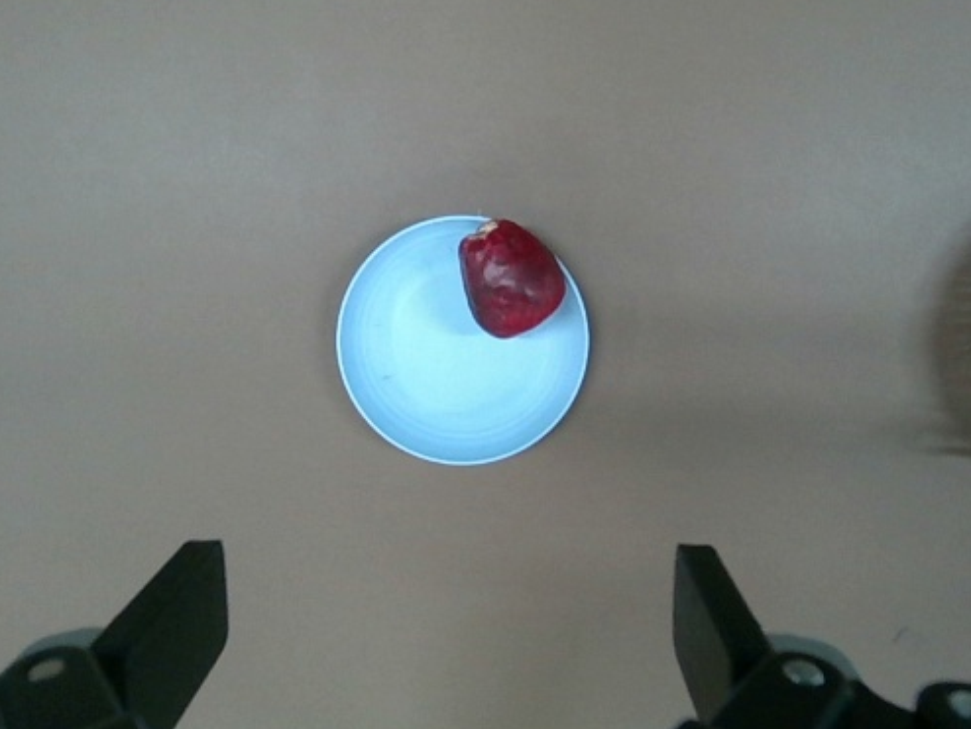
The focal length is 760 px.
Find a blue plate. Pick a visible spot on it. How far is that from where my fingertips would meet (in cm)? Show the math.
Where the fingertips would meet: at (449, 589), depth ~ 16.4 cm
Blue plate: at (462, 395), depth ~ 62.6 cm
Forward = object depth - fingertip depth = 62.6 - 16.4 = 46.2 cm
Right of the fingertips ~ -1.8 cm
Down from the fingertips ~ 1.5 cm
Distance = sqrt(forward**2 + right**2 + down**2) = sqrt(46.2**2 + (-1.8)**2 + 1.5**2) = 46.3 cm
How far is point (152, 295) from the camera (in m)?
0.622
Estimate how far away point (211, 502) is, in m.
0.639
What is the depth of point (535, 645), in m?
0.653
